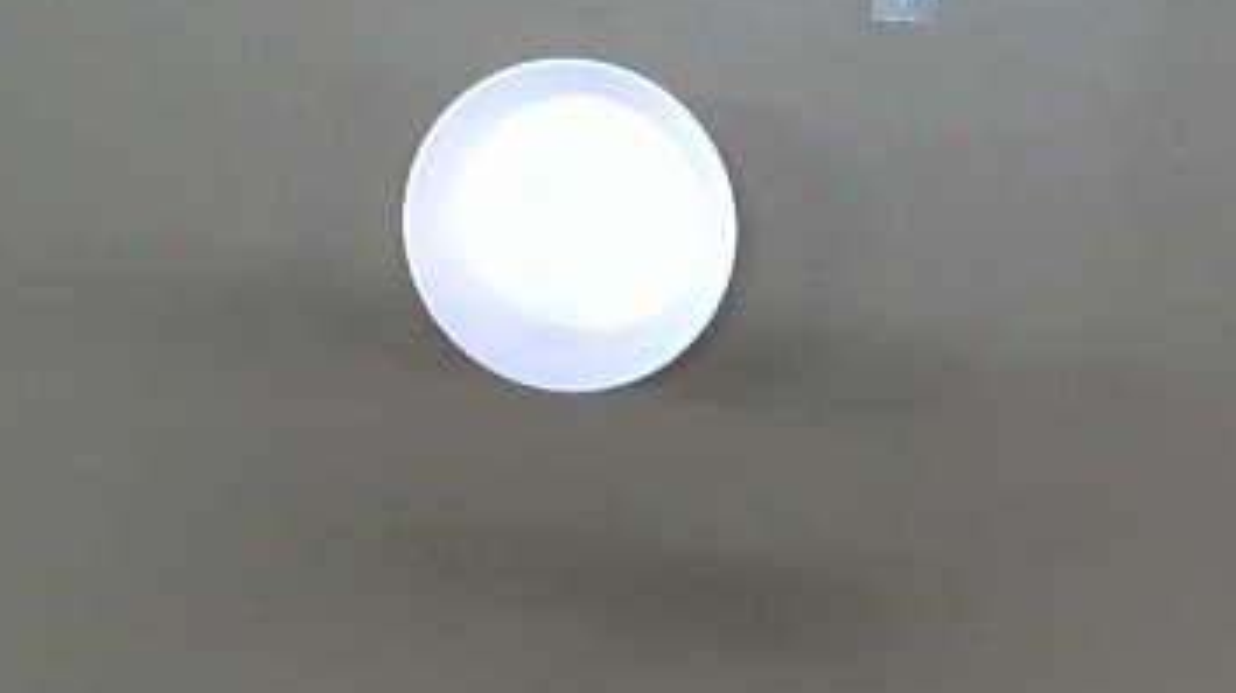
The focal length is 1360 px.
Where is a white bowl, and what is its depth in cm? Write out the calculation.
Location: (568, 208)
Opposite edges: (404, 225), (733, 225)
Size in the image = 733 - 404 = 329 px
Actual size ~ 12.3 cm
Depth = focal length * actual size / size in the image = 1360 * 12.3 / 329 = 50.8 cm
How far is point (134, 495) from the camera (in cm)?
55.2
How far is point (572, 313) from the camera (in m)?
0.525
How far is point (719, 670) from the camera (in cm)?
57.0
